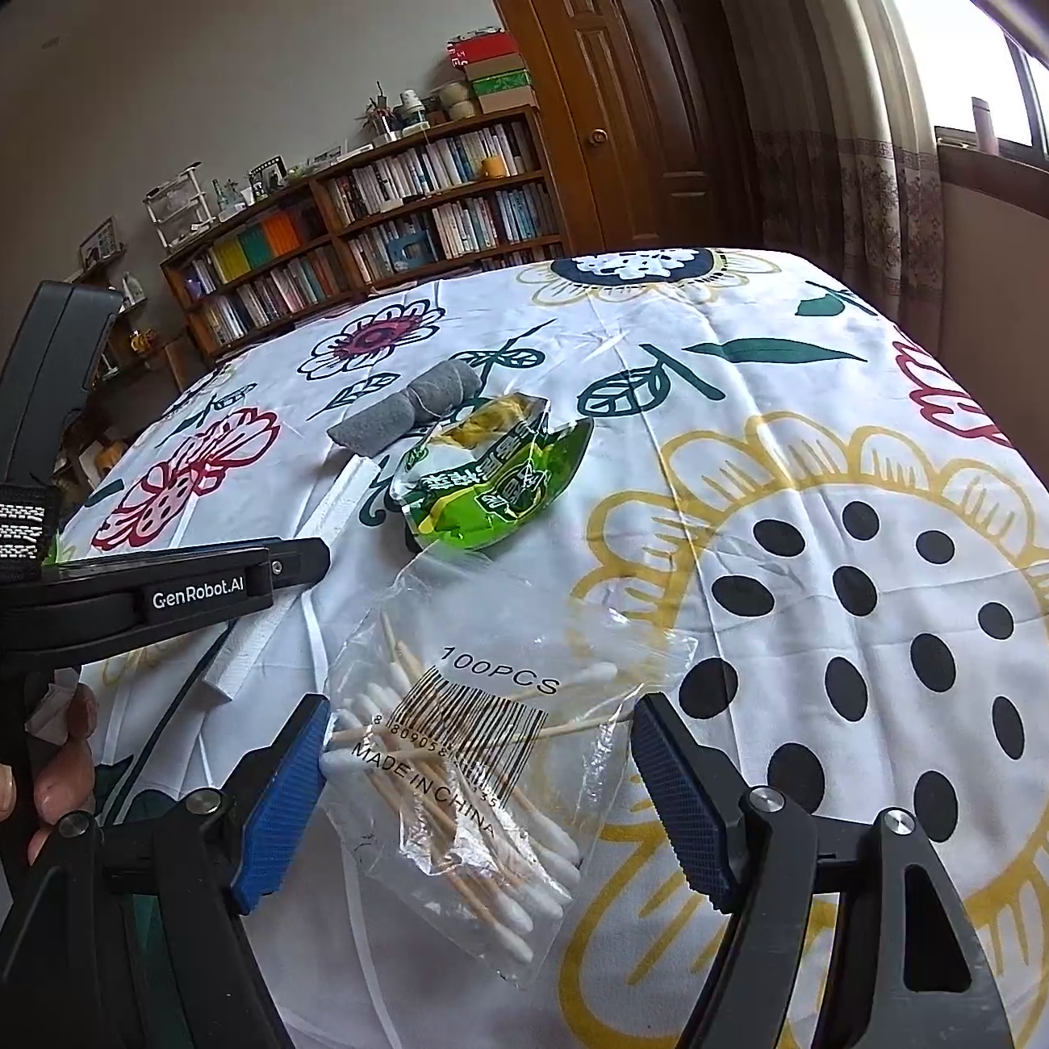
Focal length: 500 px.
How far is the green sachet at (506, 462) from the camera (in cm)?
20.4
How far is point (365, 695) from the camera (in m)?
0.12
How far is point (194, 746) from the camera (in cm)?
16.3
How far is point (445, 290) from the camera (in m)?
0.45
